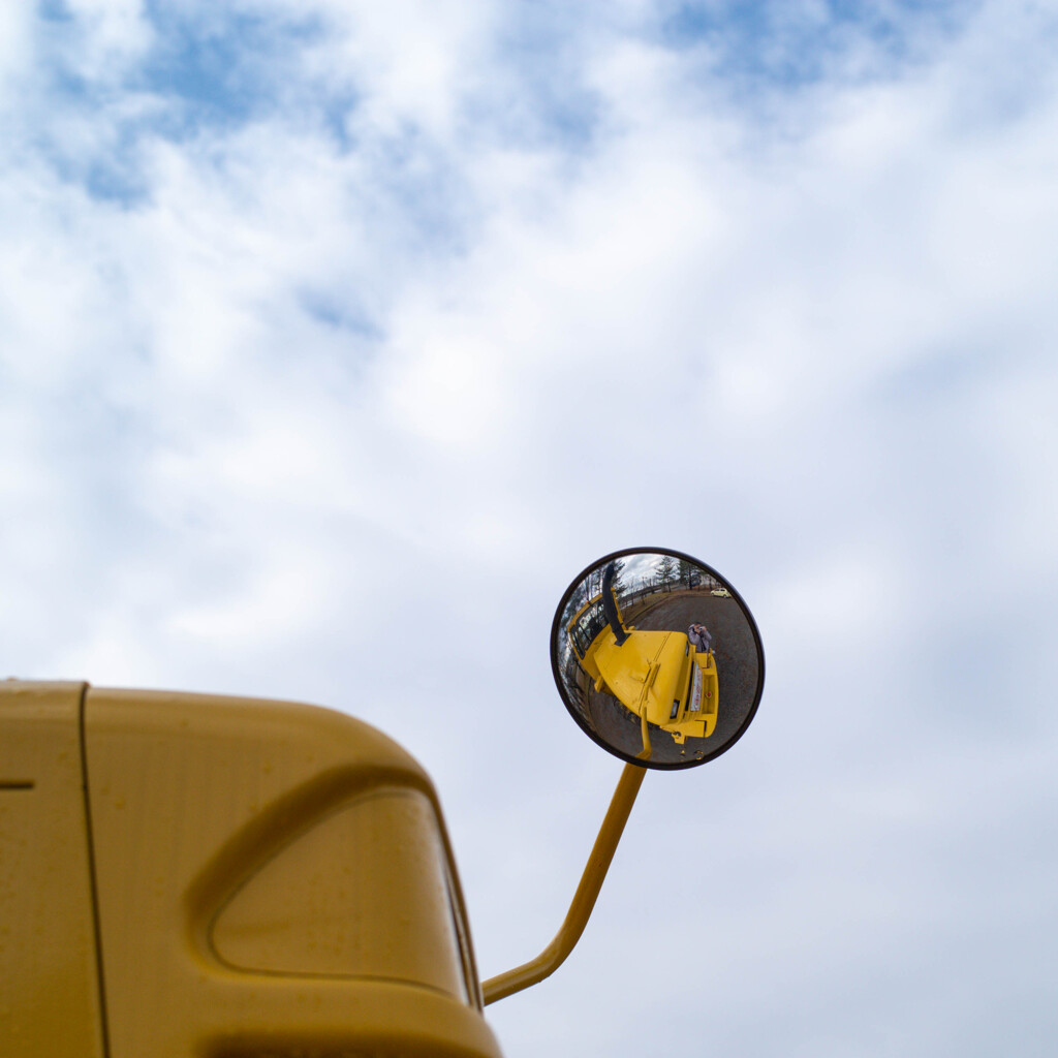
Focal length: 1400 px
Grasp planning: width of the black mirror frame at <563, 689>? Answer in a sentence. Measured across, the black mirror frame at <563, 689> comes to 0.22 metres.
Grasp planning: width of the mirror glass at <657, 658>? Answer in a sentence. Measured across, the mirror glass at <657, 658> comes to 0.20 metres.
what is distance of the curved metal support arm at <579, 897> to the camera
Answer in a sentence. Looking through the camera, the curved metal support arm at <579, 897> is about 1.14 metres away.
